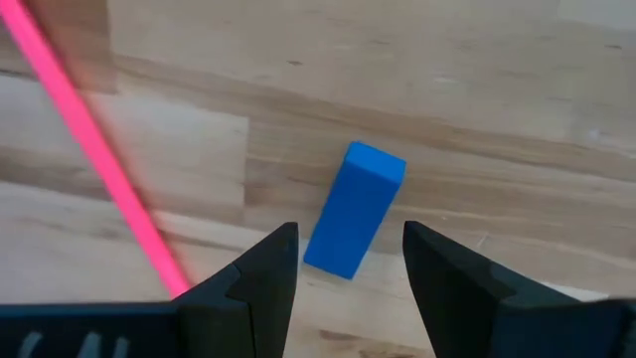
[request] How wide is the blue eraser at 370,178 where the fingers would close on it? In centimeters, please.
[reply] Around 2.0 cm, I'd say.
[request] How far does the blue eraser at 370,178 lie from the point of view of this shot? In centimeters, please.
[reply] The blue eraser at 370,178 sits about 10.8 cm away.
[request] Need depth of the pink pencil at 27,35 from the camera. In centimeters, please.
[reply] 10.6 cm, roughly.
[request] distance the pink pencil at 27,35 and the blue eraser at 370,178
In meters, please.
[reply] approx 0.123 m
